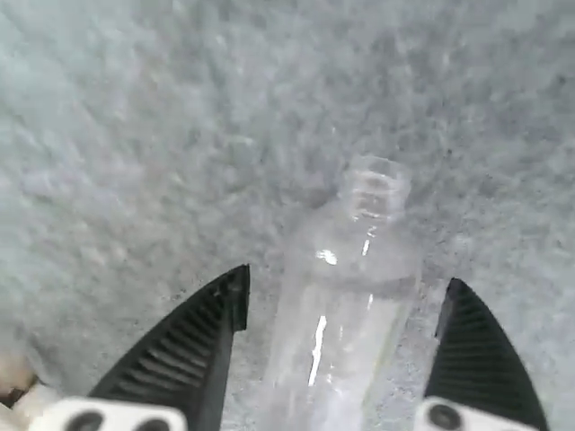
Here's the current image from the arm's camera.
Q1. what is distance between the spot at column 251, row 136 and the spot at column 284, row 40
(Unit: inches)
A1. approx. 1.3 in

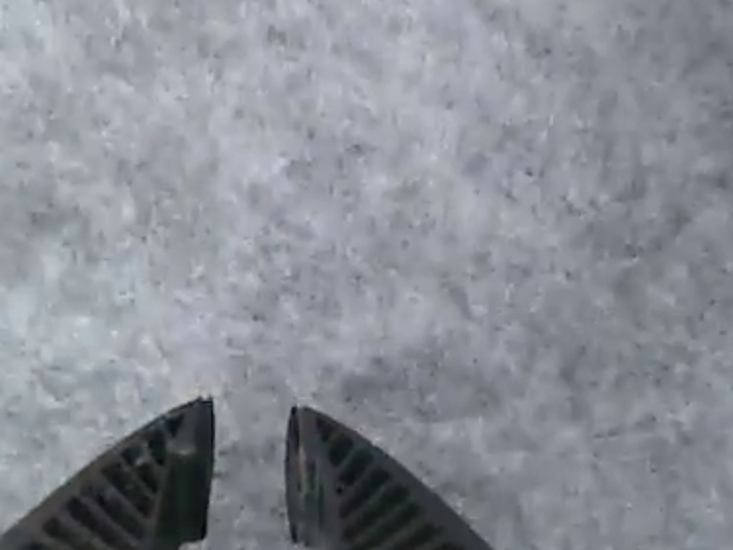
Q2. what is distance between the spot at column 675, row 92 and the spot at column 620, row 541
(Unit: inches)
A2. approx. 3.6 in

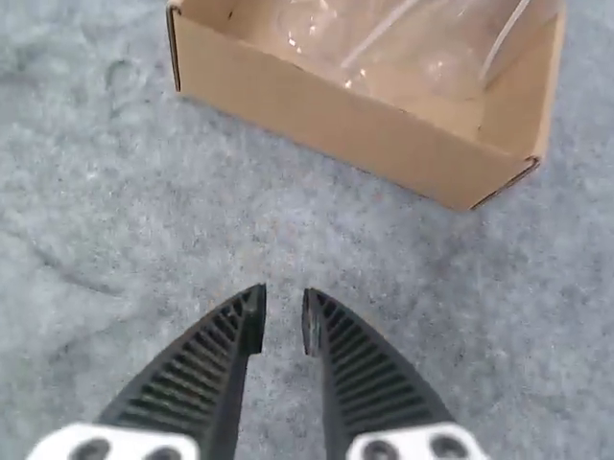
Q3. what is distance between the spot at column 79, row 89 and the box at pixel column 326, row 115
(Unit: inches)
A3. approx. 4.8 in

